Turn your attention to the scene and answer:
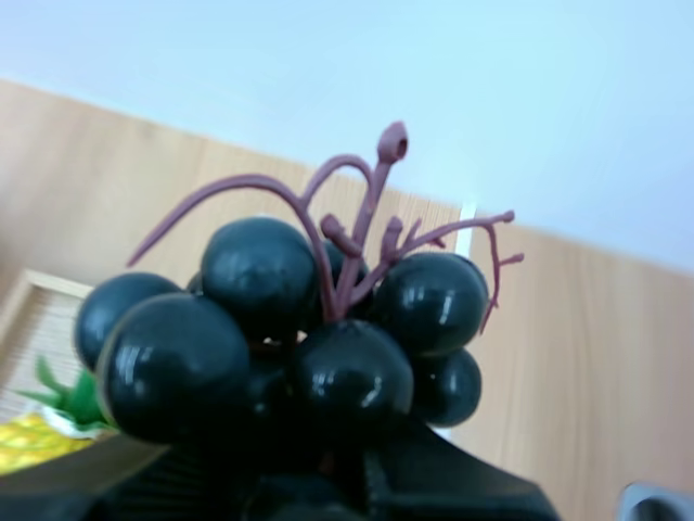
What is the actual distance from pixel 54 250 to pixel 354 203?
0.223 meters

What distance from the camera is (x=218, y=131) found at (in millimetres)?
340

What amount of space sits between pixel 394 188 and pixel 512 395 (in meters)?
0.190

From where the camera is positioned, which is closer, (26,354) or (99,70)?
(26,354)

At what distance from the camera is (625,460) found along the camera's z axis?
1.036 ft

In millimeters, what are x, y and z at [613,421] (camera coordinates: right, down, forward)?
(206, 122, 325)

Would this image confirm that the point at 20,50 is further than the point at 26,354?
Yes

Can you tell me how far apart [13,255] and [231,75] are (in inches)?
7.73

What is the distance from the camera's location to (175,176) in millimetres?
330

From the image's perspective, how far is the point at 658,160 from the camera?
0.882 ft

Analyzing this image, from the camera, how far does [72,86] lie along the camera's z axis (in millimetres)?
326

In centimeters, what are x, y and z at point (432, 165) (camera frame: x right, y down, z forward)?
(6.3, -7.6, 32.3)

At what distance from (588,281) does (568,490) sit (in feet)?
0.551

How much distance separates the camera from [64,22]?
26.7 centimetres

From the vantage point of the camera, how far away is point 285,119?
1.016 ft

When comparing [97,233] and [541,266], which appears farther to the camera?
[541,266]

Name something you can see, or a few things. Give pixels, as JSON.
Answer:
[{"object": "grapes", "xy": [294, 338]}]

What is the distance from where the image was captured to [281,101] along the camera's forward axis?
29.2 cm
